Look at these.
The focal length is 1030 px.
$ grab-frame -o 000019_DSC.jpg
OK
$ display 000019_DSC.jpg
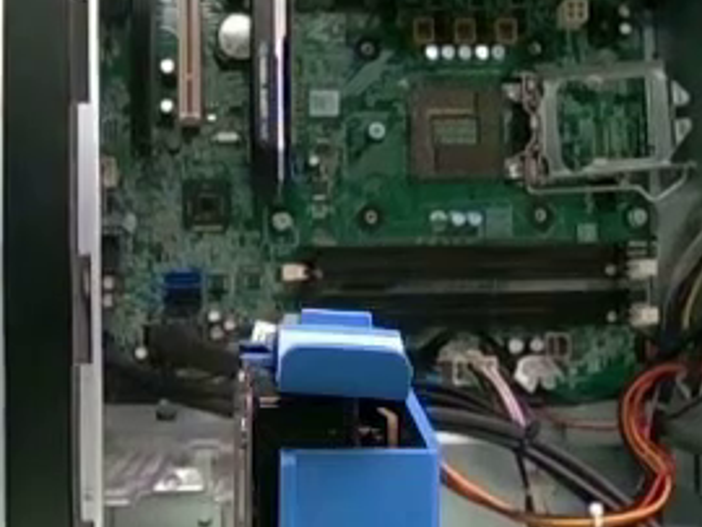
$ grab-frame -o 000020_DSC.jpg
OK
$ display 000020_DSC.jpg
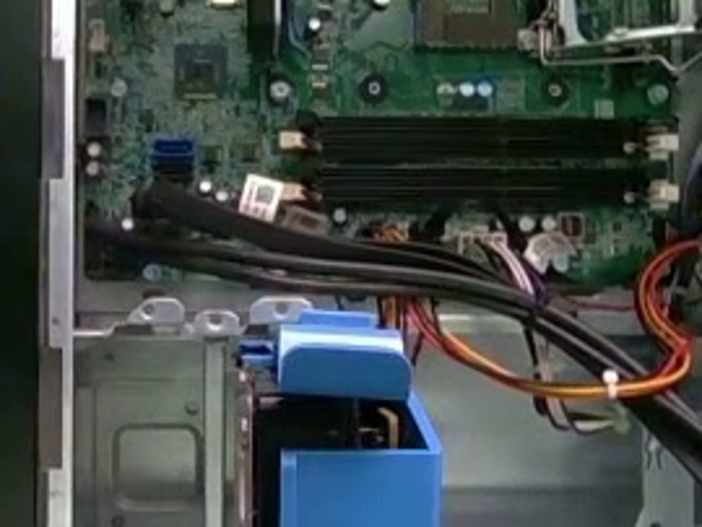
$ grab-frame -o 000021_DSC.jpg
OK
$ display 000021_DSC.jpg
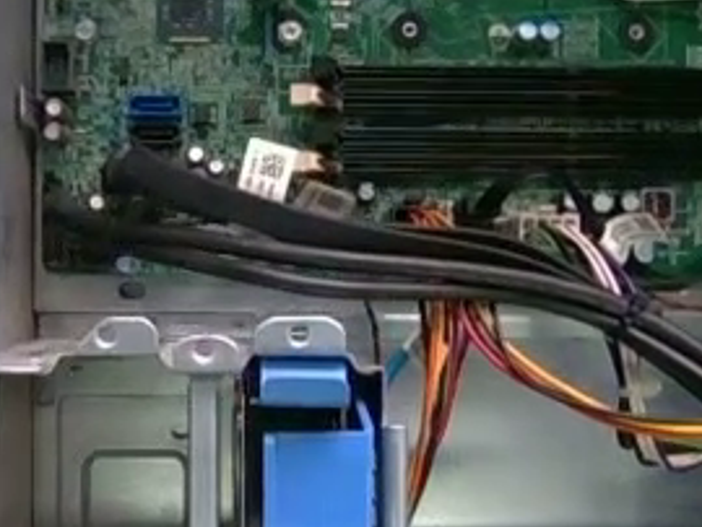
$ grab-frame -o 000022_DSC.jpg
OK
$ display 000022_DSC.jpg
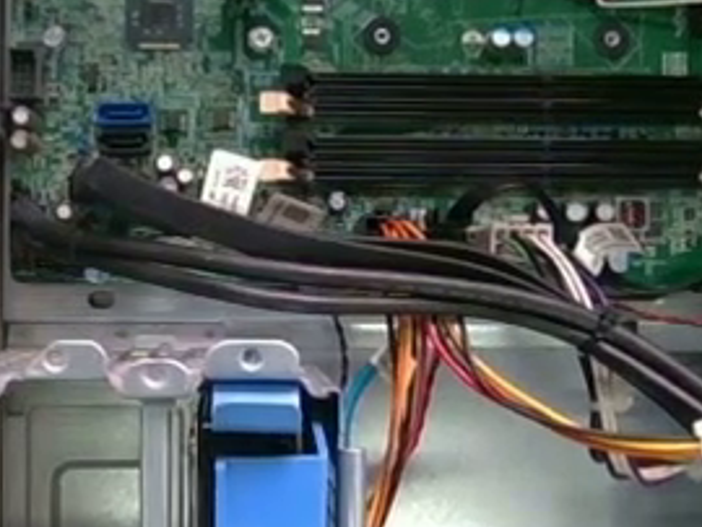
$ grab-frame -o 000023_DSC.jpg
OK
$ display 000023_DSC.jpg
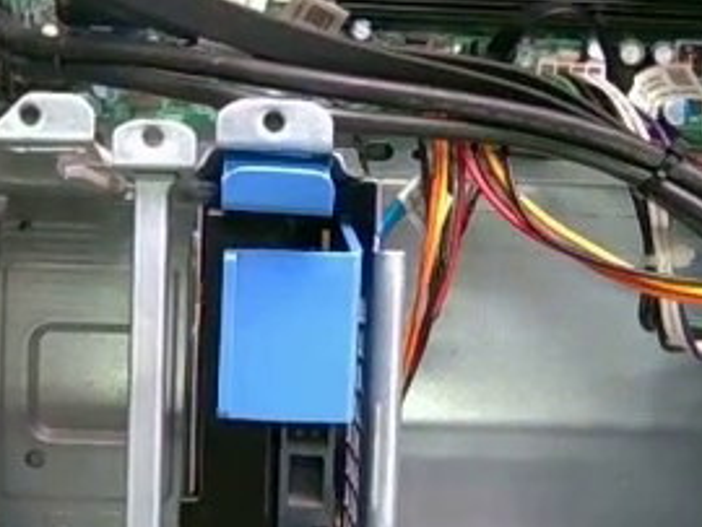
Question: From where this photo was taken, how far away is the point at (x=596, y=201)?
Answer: Approximately 32 centimeters.

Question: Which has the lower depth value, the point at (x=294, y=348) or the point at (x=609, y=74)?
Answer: The point at (x=294, y=348), it seems.

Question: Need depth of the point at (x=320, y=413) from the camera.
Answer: 16 centimeters from the camera.

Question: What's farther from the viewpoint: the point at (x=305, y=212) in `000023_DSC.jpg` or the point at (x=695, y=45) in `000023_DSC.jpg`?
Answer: The farther one is the point at (x=695, y=45) in `000023_DSC.jpg`.

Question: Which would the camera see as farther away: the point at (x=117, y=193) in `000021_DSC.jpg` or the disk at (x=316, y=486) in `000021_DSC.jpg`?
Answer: The point at (x=117, y=193) in `000021_DSC.jpg` is the more distant one.

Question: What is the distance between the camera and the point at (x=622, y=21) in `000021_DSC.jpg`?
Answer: The depth is 35 centimeters.

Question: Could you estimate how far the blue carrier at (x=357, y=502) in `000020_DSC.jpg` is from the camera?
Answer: The blue carrier at (x=357, y=502) in `000020_DSC.jpg` sits about 12 centimeters away.

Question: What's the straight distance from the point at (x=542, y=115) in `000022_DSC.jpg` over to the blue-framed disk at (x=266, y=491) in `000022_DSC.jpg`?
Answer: approx 19 centimeters

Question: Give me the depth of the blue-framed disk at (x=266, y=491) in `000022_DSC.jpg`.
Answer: Roughly 19 centimeters.

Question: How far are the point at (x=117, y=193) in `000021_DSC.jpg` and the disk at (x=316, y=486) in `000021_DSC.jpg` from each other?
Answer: approx 15 centimeters

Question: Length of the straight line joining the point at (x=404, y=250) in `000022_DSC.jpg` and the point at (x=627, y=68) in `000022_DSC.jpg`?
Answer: I get 12 centimeters.

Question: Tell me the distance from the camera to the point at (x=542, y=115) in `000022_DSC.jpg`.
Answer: I'd say 33 centimeters.

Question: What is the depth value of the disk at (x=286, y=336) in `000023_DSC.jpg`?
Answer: I'd say 16 centimeters.

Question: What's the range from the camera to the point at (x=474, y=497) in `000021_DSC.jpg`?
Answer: 35 centimeters or so.

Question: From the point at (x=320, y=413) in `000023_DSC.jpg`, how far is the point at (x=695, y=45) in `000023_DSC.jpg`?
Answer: It comes to 20 centimeters.

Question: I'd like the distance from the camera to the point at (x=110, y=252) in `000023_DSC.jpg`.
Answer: About 30 centimeters.

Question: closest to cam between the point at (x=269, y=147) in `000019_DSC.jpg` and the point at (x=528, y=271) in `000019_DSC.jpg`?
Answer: The point at (x=269, y=147) in `000019_DSC.jpg` is the nearer one.

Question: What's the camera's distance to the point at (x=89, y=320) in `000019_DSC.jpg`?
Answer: I'd estimate 29 centimeters.

